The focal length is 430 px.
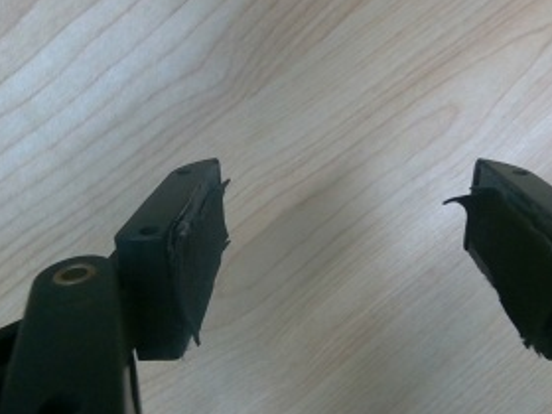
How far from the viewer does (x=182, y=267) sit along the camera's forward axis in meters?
0.081

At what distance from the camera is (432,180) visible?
146mm

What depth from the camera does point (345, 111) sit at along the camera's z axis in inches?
5.75

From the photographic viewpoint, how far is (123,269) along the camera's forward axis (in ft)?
0.253

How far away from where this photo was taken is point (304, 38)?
0.145 metres

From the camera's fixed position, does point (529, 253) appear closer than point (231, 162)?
Yes

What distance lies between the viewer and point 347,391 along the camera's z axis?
150mm

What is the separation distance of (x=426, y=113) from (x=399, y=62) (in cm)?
2.0

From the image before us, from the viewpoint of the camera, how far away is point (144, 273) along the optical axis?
0.253 feet

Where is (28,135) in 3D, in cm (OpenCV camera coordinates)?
(-8.2, -2.4, 14.9)

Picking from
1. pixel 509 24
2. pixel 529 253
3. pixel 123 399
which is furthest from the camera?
pixel 509 24

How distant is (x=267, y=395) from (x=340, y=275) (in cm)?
4.9

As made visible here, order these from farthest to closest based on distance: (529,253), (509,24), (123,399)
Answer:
1. (509,24)
2. (529,253)
3. (123,399)

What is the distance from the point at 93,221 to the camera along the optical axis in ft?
0.492

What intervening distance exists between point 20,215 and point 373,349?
12.8 centimetres

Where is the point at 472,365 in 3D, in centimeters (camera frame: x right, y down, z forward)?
(7.1, 5.7, 14.9)

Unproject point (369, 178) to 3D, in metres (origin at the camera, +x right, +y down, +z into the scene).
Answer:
(0.033, -0.010, 0.147)

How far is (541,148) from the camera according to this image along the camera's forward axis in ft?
0.474

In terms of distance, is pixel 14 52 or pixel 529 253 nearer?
pixel 529 253

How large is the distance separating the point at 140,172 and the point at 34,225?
0.039 m

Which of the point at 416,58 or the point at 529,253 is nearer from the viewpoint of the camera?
the point at 529,253

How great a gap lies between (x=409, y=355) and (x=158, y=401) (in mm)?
88

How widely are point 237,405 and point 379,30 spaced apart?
0.139 m
